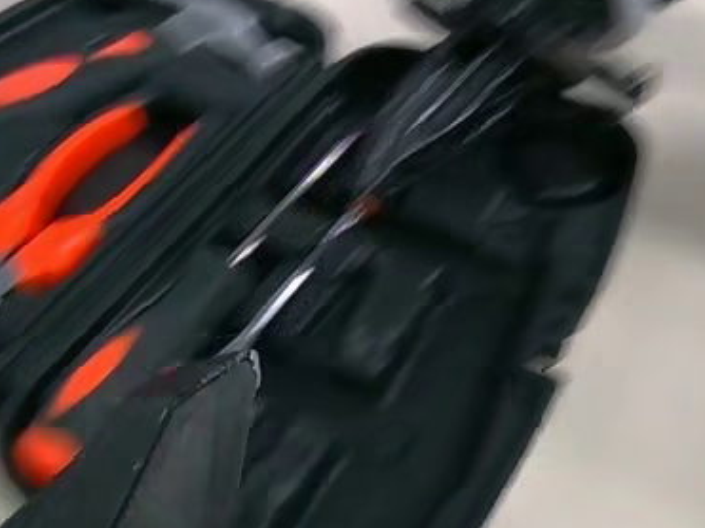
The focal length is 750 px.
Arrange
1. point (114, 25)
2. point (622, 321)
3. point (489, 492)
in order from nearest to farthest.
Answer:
point (489, 492), point (622, 321), point (114, 25)

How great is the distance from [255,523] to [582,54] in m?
0.206

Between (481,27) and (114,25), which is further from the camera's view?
(114,25)

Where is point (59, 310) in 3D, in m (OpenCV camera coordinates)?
(-0.092, 0.015, 0.252)

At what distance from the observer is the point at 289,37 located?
358mm

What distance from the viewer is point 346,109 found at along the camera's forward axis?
32.5 centimetres

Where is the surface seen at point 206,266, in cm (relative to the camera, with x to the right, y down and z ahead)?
(-4.9, 0.2, 26.4)

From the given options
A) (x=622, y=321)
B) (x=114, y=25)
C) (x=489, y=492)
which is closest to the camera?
(x=489, y=492)

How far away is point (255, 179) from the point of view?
0.970 feet

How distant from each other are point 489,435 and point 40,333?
14.4cm

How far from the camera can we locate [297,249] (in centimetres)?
27.1

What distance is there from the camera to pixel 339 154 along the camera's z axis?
30.2 cm

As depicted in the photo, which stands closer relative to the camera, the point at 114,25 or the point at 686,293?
the point at 686,293

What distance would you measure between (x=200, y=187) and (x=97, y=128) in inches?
1.95

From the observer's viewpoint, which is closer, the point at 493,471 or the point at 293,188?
the point at 493,471

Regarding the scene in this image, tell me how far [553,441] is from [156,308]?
13.6 centimetres

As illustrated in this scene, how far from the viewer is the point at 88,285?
25.6 centimetres

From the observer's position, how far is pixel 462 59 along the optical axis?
11.68 inches

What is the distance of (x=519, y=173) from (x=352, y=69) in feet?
0.305

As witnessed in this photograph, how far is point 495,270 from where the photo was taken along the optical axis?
26.7 cm

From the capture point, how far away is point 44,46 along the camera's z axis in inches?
13.84

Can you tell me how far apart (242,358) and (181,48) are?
278 mm

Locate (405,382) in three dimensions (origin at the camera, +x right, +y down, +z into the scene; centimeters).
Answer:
(1.7, 3.9, 24.0)
